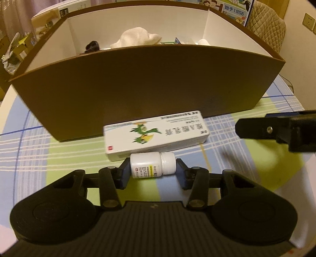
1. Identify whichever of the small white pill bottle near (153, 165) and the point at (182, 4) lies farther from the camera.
It's the point at (182, 4).
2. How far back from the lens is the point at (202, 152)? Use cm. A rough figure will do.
Depth: 19 cm.
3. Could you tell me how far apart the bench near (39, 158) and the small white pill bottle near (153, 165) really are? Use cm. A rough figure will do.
Around 17 cm.
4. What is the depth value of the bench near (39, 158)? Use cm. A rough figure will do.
I'd say 16 cm.
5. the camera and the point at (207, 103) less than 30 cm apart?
yes
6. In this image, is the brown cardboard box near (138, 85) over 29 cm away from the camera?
no
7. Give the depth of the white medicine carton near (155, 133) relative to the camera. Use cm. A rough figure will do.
17 cm from the camera.
